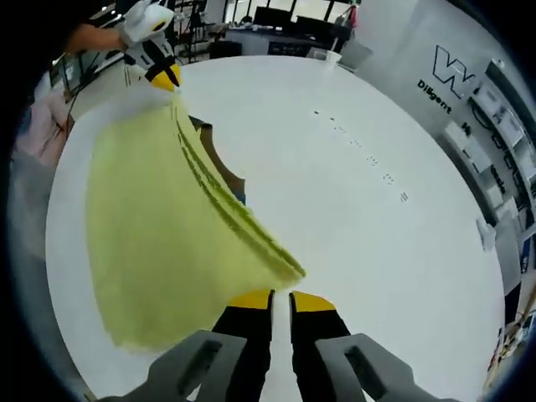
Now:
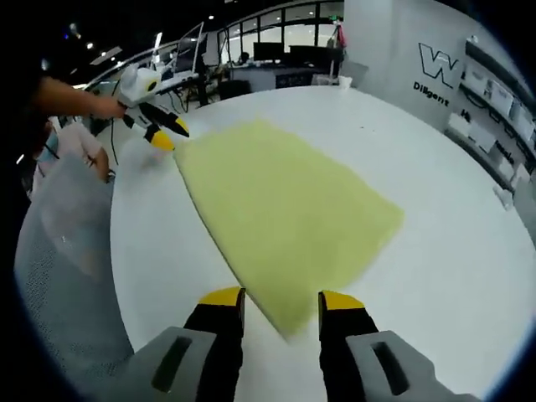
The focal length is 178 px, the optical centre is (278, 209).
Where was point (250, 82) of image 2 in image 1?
[243, 45]
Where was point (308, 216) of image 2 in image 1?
[156, 244]
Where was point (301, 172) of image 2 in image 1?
[178, 177]
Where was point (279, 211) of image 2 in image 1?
[133, 231]
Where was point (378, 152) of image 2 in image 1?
[319, 149]
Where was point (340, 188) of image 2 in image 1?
[211, 209]
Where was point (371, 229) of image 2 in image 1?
[224, 283]
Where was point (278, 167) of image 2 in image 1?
[158, 167]
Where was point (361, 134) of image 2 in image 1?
[309, 120]
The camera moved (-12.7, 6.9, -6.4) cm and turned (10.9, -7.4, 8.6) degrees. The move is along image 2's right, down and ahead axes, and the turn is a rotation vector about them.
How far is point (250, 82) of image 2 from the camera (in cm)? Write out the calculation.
Same point in image 1: (243, 45)
Lens distortion: too large to triangulate
Estimated depth ≈ 200.4 cm
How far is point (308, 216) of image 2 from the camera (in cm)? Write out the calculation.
Same point in image 1: (156, 244)
Lens distortion: too large to triangulate
Estimated depth ≈ 20.6 cm
